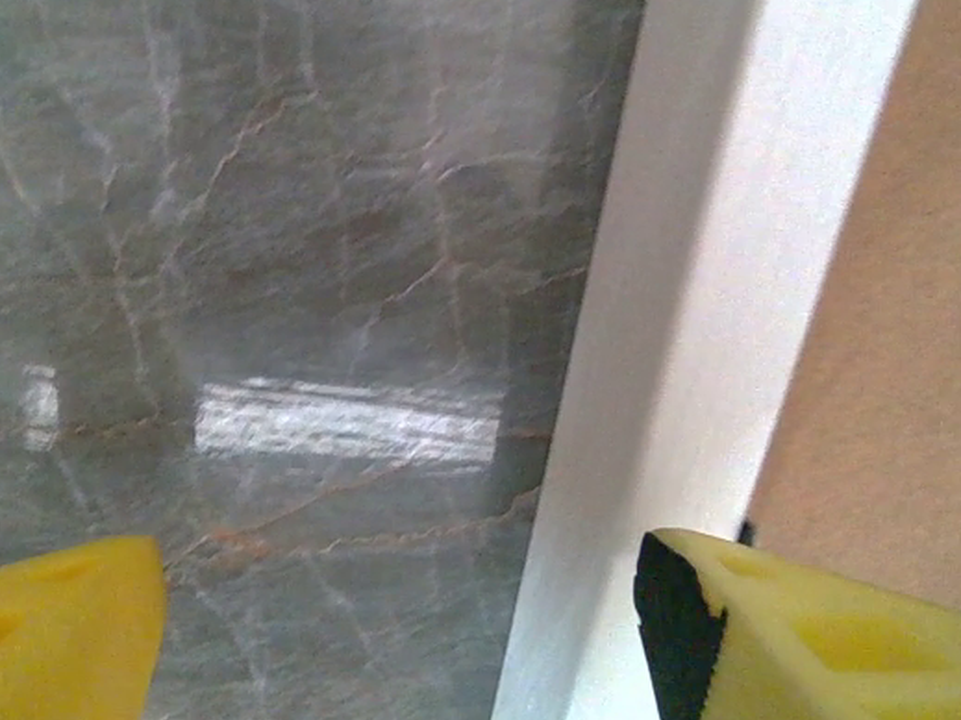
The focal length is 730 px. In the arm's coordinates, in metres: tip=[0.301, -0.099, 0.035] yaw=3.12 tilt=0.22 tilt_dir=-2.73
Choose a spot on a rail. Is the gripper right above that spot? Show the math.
Rail: at (715, 280)
Going straight down, the gripper lands at: (370, 462)
Offset right in the picture ≈ 0.044 m
Offset up in the picture ≈ 0.033 m
Picture right, in the arm's axes = (cos(yaw), sin(yaw)) = (cos(3.12), sin(3.12)) = (-1.000, 0.022)
Picture up, in the arm's axes = (-sin(yaw), cos(yaw)) = (-0.022, -1.000)
Move = offset right * picture right + offset up * picture up = 0.044 * (-1.000, 0.022) + 0.033 * (-0.022, -1.000) = (-0.045, -0.032) m
New position = tip + move = (0.301, -0.099) + (-0.045, -0.032) = (0.256, -0.131) m
Distance to move = sqrt((-0.045)^2 + (-0.032)^2) = 0.055 m
Lined up (within 0.02 m)? 0.055 >= 0.02, so no
